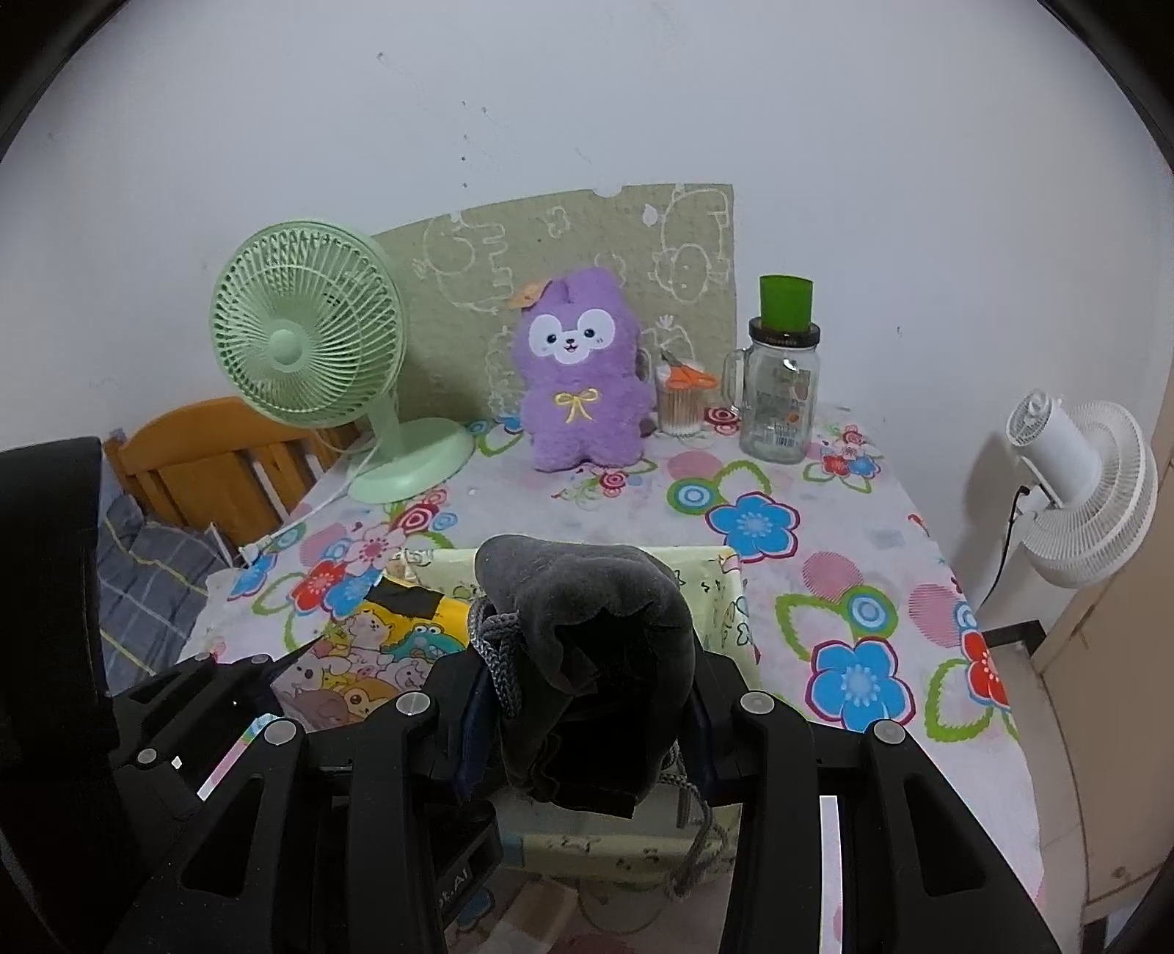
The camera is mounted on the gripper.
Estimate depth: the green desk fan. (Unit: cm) 31.2 centimetres
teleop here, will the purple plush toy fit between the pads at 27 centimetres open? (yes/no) yes
